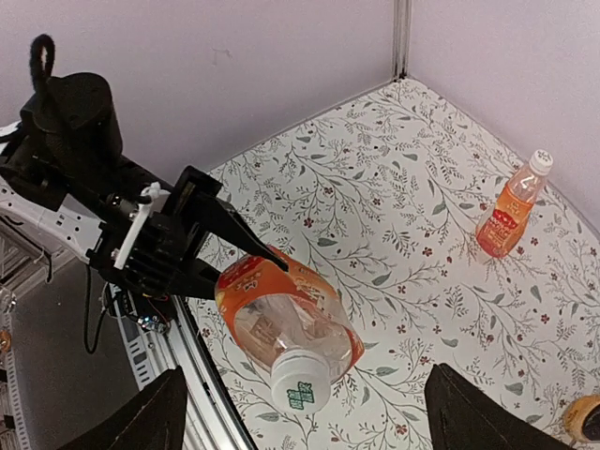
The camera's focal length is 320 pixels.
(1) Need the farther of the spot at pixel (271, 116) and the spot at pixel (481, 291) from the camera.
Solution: Of the spot at pixel (271, 116) and the spot at pixel (481, 291), the one sitting further away is the spot at pixel (271, 116).
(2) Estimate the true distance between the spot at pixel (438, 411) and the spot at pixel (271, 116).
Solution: From the spot at pixel (438, 411) to the spot at pixel (271, 116) it is 70.1 centimetres.
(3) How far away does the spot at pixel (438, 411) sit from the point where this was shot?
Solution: The photo places the spot at pixel (438, 411) at a depth of 8.2 centimetres.
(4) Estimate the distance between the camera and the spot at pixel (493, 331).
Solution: From the lens, the spot at pixel (493, 331) is about 40.4 centimetres away.
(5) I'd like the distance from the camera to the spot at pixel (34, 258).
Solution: Looking through the camera, the spot at pixel (34, 258) is about 55.5 centimetres away.
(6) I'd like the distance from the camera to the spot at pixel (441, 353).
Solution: The distance from the camera to the spot at pixel (441, 353) is 40.3 centimetres.
